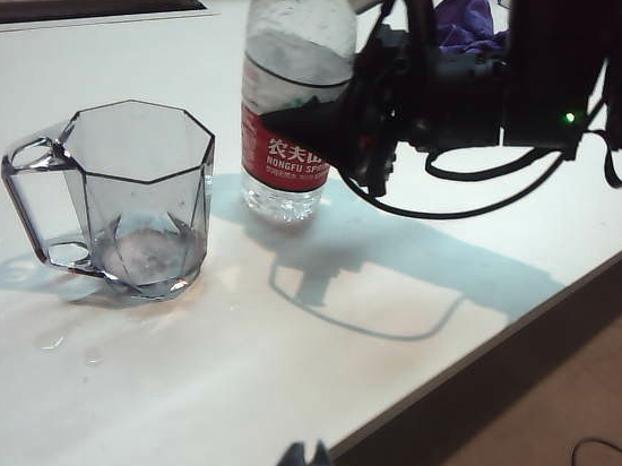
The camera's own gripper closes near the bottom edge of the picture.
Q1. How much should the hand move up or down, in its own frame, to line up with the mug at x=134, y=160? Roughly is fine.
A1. Down 1 inch.

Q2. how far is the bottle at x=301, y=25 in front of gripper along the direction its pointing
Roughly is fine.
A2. 10 inches.

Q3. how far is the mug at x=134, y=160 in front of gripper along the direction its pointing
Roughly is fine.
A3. 10 inches.

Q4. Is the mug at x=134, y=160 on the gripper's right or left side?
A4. Left.

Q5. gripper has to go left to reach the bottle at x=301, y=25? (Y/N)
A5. Y.

